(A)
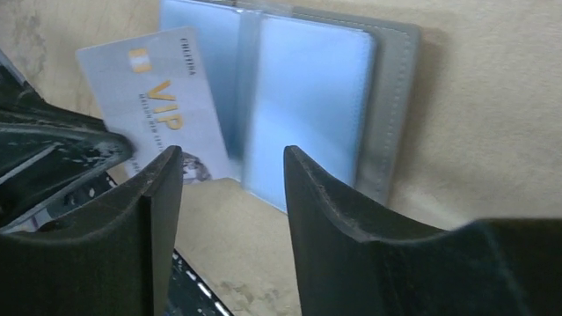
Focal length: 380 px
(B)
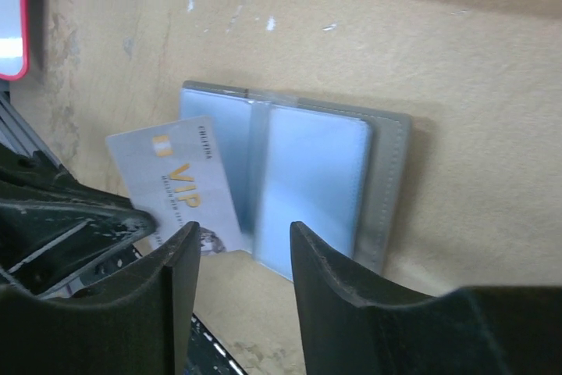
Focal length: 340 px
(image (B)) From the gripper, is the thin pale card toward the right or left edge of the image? Left
